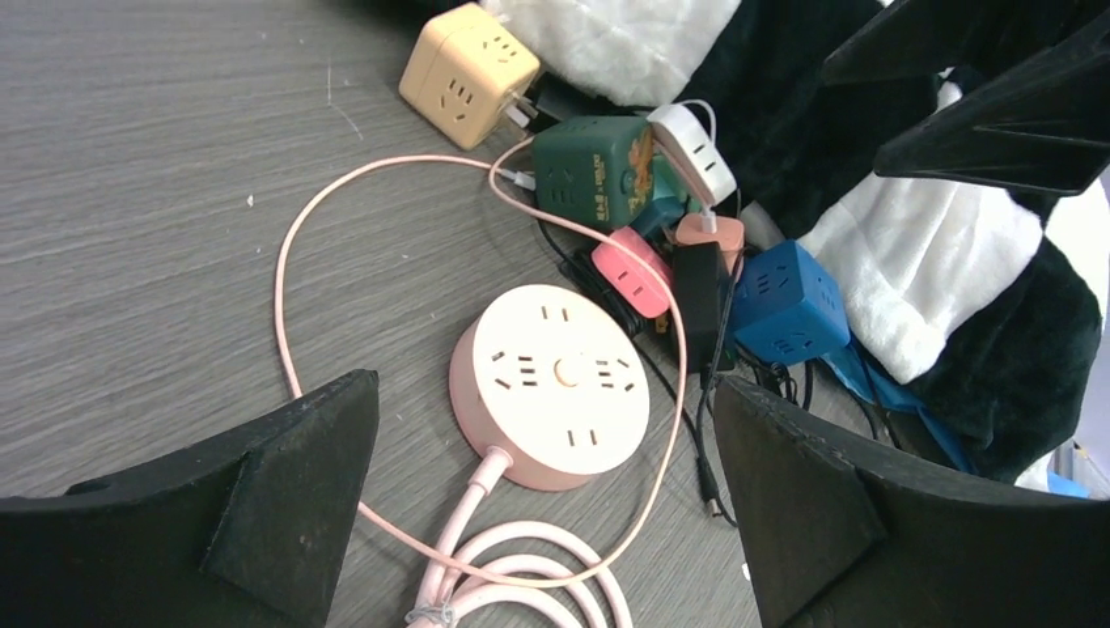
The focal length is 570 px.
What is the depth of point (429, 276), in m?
0.298
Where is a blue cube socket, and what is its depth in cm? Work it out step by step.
Location: (788, 319)
Opposite edges: (763, 254), (804, 360)
Apparent size = √((804 - 763)² + (360 - 254)²) = 114 px
Real size ≈ 7.9 cm
Distance = focal length × real size / apparent size = 570 × 7.9 / 114 = 39.5 cm
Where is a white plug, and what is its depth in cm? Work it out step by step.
Location: (549, 380)
Opposite edges: (479, 320), (621, 462)
Apparent size = √((621 - 479)² + (462 - 320)²) = 201 px
Real size ≈ 9.5 cm
Distance = focal length × real size / apparent size = 570 × 9.5 / 201 = 26.9 cm
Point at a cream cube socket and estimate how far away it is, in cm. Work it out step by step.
Location: (471, 68)
Opposite edges: (420, 34), (505, 106)
Apparent size = √((505 - 420)² + (106 - 34)²) = 111 px
Real size ≈ 6.1 cm
Distance = focal length × real size / apparent size = 570 × 6.1 / 111 = 31.3 cm
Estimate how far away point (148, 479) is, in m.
0.077
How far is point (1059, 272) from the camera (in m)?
0.401
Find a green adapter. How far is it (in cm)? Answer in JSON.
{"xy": [590, 153], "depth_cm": 31.8}
